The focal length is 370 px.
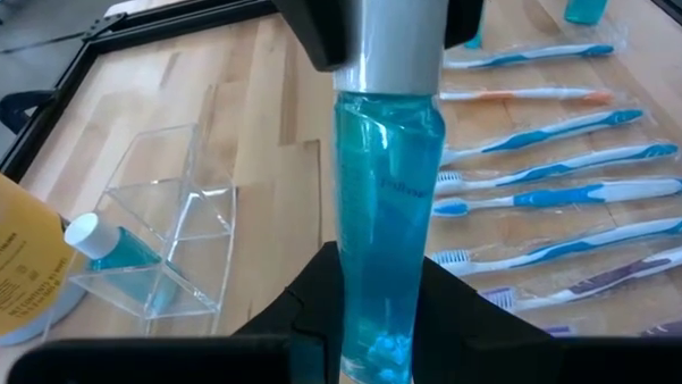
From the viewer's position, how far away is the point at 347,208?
0.08m

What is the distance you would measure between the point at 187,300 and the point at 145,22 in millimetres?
526

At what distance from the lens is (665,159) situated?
0.911 ft

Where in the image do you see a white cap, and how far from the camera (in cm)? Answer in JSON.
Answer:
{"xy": [98, 241], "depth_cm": 23.2}

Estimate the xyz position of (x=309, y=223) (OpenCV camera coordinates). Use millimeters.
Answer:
(-27, 27, 314)

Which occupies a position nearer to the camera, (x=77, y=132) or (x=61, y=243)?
(x=61, y=243)

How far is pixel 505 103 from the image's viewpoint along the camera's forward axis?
1.134 feet

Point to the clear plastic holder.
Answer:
[163,244]

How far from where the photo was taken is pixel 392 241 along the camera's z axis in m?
0.08

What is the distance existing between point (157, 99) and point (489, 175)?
0.42 metres

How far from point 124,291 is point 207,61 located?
1.179 ft

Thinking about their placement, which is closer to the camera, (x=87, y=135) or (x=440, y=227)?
(x=440, y=227)

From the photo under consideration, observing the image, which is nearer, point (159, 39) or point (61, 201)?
point (61, 201)

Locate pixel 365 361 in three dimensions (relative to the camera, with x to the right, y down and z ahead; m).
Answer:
(0.006, 0.042, 0.091)

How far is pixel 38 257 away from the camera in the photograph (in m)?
0.28

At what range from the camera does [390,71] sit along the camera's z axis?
0.230 feet

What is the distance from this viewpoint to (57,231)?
0.969ft

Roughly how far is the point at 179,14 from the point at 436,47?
25.54 inches

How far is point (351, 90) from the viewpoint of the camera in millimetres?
74

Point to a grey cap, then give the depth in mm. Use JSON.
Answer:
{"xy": [392, 46], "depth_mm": 69}
